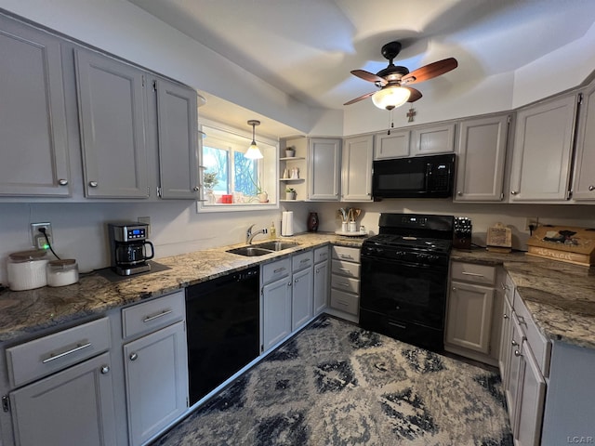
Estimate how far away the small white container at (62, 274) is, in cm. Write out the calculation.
Opposite edges: (46, 273), (78, 273)
Actual span ≈ 17.2 cm
Span in pixels = 78 - 46 = 32 px
Focal length ≈ 250 px
Depth = focal length · actual span / span in pixels = 250 · 17.2 / 32 = 134.4 cm
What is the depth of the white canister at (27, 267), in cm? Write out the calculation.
Opposite edges: (6, 269), (46, 269)
Actual span ≈ 20.2 cm
Span in pixels = 46 - 6 = 40 px
Depth = focal length · actual span / span in pixels = 250 · 20.2 / 40 = 126.2 cm
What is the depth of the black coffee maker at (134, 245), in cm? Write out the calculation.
Opposite edges: (131, 222), (131, 275)
Actual span ≈ 32.9 cm
Span in pixels = 275 - 222 = 53 px
Depth = focal length · actual span / span in pixels = 250 · 32.9 / 53 = 155.2 cm
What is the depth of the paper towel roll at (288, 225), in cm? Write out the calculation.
Opposite edges: (287, 211), (287, 236)
Actual span ≈ 32.1 cm
Span in pixels = 236 - 211 = 25 px
Depth = focal length · actual span / span in pixels = 250 · 32.1 / 25 = 321.0 cm
